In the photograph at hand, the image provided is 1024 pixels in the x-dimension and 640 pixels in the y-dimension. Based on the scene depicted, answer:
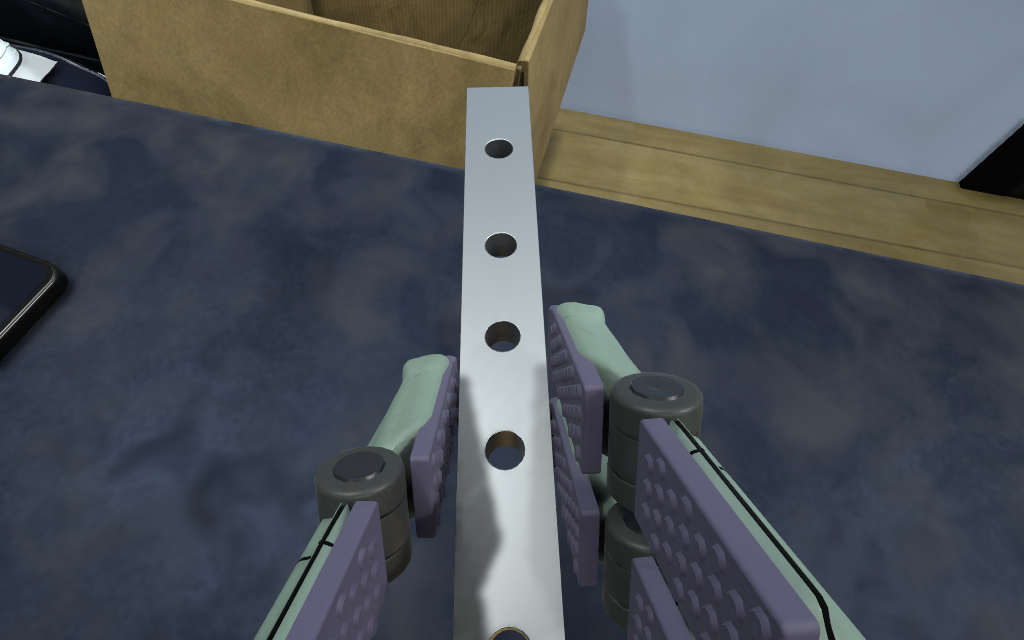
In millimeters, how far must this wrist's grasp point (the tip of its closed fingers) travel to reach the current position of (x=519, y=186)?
89

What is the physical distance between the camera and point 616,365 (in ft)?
0.331

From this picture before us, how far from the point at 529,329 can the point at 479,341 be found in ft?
0.048

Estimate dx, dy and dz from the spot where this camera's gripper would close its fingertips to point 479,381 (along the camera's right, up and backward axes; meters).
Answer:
(-0.007, 0.006, -0.019)

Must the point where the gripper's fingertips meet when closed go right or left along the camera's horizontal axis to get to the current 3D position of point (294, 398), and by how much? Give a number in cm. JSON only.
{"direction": "left", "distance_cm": 10.3}

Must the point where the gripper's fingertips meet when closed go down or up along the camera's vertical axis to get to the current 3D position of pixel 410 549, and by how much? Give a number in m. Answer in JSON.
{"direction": "down", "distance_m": 0.018}

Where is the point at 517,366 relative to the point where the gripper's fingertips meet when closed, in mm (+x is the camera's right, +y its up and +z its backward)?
(3, 10, -21)

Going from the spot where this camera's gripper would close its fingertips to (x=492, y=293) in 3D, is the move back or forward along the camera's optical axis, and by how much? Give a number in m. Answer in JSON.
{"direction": "forward", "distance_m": 0.034}

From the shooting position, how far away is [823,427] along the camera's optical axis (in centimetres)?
27.9

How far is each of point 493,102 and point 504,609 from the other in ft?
0.561

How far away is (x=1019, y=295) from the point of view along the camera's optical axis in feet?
1.102

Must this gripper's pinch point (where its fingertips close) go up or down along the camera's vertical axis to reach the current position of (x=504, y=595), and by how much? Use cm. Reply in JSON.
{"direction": "down", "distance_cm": 3.8}

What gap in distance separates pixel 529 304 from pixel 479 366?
2.5cm

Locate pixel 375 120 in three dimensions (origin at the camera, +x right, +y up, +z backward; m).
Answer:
(-0.189, 0.277, -0.757)

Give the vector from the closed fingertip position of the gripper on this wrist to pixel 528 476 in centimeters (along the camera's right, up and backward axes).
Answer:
(0.6, -1.5, -0.6)

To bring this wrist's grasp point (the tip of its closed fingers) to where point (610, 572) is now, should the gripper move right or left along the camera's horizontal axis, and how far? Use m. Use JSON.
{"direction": "right", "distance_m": 0.019}

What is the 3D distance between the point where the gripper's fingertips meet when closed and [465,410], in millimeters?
18

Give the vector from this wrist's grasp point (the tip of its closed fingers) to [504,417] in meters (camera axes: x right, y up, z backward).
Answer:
(0.000, -0.002, -0.014)

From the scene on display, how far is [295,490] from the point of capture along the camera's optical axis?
24.1cm

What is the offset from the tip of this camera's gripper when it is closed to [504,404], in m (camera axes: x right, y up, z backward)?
(0.000, 0.001, -0.015)
